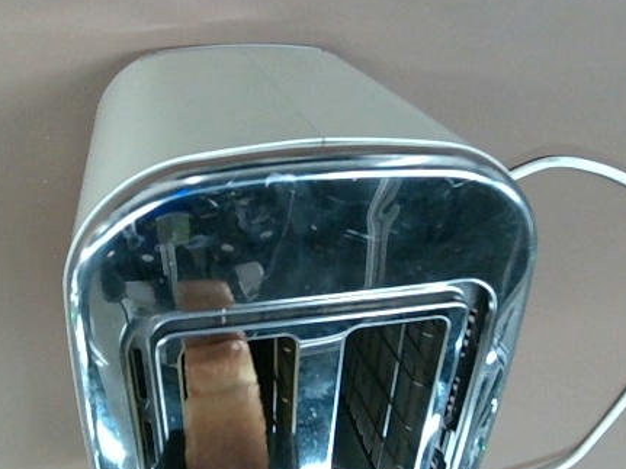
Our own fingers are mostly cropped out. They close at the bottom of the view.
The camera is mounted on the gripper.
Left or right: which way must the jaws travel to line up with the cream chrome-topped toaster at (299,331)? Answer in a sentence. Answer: The cream chrome-topped toaster at (299,331) lies to the gripper's right.
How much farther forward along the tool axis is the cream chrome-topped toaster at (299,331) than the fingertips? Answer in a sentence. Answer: In the gripper's forward direction, the gap from the tips to the cream chrome-topped toaster at (299,331) measures 16 millimeters.
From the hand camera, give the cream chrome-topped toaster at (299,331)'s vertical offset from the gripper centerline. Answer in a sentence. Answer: In the end effector frame, the vertical misalignment between the approach axis and the cream chrome-topped toaster at (299,331) is 36 millimeters up.
